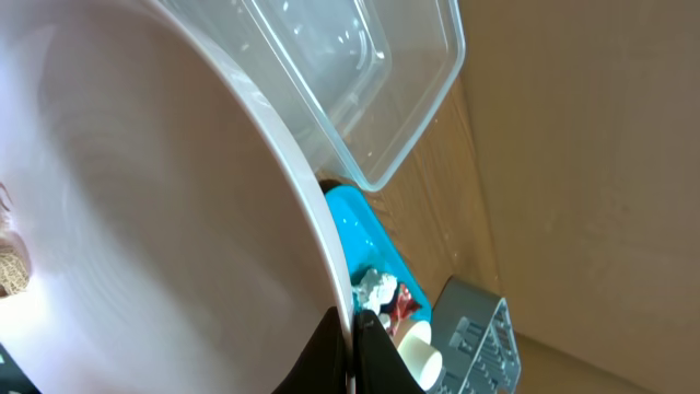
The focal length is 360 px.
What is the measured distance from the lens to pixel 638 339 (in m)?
0.83

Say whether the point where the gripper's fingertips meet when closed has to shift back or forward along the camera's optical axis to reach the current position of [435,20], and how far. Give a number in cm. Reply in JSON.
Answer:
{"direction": "forward", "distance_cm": 22.3}

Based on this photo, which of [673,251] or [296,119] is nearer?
[296,119]

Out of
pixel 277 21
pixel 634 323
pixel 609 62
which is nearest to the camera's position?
pixel 277 21

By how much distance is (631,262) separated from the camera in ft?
2.13

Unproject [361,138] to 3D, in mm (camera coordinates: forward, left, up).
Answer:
(410, -12, 69)

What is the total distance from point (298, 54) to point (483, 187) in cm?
53.0

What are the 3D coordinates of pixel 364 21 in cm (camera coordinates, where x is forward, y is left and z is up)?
(37.0, -1.4, 18.5)

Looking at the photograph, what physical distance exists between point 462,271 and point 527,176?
238 mm

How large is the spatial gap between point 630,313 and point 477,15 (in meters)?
0.73

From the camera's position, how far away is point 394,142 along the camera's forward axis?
30.3 centimetres

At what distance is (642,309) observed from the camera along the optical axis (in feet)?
2.41

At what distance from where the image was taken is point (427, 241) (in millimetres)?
594

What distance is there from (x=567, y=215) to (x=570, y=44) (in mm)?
339

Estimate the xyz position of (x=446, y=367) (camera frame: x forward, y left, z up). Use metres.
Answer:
(0.613, -0.166, -0.293)

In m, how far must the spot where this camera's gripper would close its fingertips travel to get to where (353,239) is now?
0.34

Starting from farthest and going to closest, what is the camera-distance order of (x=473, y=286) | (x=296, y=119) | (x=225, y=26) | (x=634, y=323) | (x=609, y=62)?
(x=634, y=323), (x=473, y=286), (x=609, y=62), (x=296, y=119), (x=225, y=26)

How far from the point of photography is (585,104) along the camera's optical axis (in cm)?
48.0

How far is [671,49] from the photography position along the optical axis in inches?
15.01

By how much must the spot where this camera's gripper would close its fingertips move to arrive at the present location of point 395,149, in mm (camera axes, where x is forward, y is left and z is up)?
(203, -38, 75)

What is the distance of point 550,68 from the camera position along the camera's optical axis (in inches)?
18.51

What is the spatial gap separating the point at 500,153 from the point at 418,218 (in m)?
0.21

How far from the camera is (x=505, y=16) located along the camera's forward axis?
0.45 m

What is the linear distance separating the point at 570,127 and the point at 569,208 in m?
0.19

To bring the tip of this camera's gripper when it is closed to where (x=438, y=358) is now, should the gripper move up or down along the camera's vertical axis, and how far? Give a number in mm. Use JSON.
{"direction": "down", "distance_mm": 193}

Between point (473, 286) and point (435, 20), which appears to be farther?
point (473, 286)

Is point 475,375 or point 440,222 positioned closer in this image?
point 440,222
